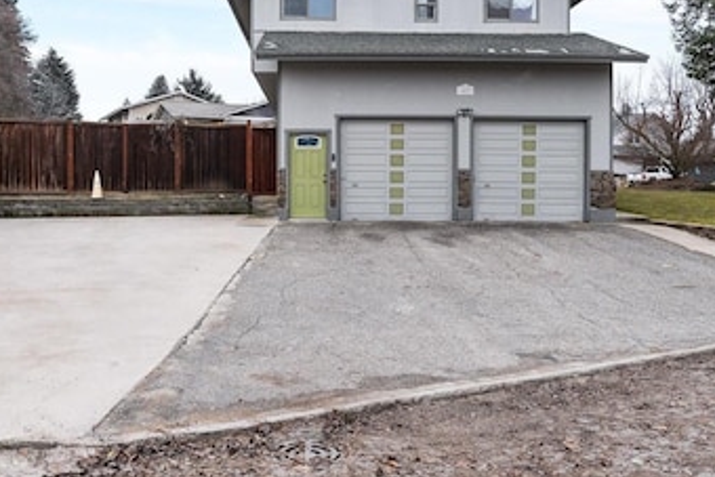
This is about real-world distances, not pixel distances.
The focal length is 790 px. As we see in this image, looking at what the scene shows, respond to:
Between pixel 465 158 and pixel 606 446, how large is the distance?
12.0 m

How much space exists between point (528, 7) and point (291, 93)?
6.86m

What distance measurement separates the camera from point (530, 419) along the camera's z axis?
18.5 feet

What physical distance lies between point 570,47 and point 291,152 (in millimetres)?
6403

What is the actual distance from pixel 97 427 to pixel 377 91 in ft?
41.4

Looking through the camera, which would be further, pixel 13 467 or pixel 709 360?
pixel 709 360

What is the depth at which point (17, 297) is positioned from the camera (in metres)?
8.99

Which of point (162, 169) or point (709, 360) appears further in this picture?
point (162, 169)

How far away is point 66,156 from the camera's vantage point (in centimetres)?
1978

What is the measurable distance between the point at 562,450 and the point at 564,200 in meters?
12.7

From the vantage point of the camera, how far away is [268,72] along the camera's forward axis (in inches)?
742

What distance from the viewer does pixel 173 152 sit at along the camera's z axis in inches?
798

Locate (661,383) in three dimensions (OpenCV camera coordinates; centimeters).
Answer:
(244, 115, 670)

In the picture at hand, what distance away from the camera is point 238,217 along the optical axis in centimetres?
1787

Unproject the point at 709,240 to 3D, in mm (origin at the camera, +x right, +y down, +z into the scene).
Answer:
(6416, -10, 15028)

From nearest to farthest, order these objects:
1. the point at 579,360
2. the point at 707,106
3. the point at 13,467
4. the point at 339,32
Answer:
the point at 13,467 → the point at 579,360 → the point at 339,32 → the point at 707,106

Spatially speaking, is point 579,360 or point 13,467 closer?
point 13,467

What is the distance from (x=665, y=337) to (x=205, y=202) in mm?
12295

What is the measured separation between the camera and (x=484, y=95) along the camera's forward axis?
55.1 ft

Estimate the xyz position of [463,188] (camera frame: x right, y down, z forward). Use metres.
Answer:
(2.21, -1.10, 16.77)

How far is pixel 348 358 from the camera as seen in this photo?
6.95 meters

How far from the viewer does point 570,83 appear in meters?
16.9

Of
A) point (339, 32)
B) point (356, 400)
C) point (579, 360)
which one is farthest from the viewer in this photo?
point (339, 32)
